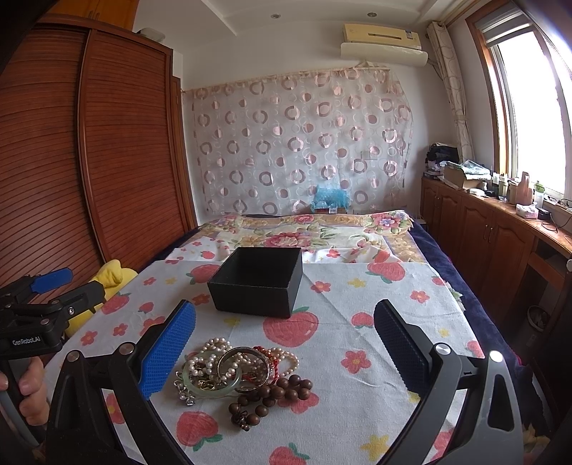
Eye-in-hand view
What is the depth value of pixel 336,259? Spell it out. One hundred one centimetres
Estimate the camera's range to pixel 437,299. Spell it out. Thirty centimetres
How far apart are pixel 437,299 and pixel 403,147 in real space, point to point? Spell it out. Two hundred two centimetres
How far away does pixel 199,152 sit from the point where this was shot? Spell it out. Two hundred fifteen centimetres
Between pixel 332,416 and pixel 462,180, how far is it? Spell it out. One hundred seventy-five centimetres
Where along the depth axis is pixel 403,147, counting from the camera? Spell it out. One hundred seventy-nine centimetres
